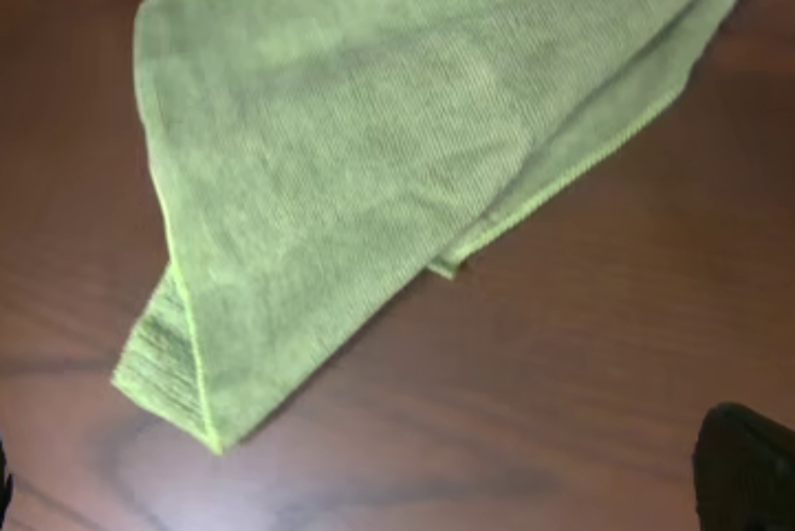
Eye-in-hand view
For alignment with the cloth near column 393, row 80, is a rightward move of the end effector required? Yes
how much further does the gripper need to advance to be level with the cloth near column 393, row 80 Roughly 24.0 centimeters
